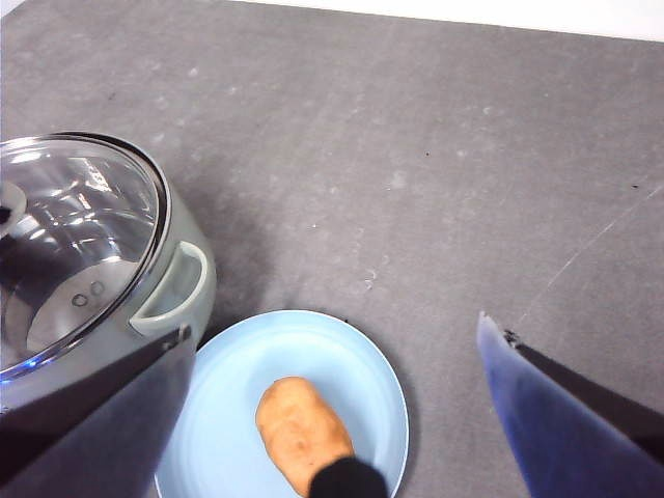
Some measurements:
Which edge of the photo, left or right, is the plate near (215, 457) nearer to? -> left
If the wrist turned the camera away from the lid, would it be turning right or left? -> right
Moving the lid which way, right or left, would make it more off-centre in the picture? -> left
Should a centred tool travel towards or away from the right side of the frame to grab the plate near (215, 457)? -> away from
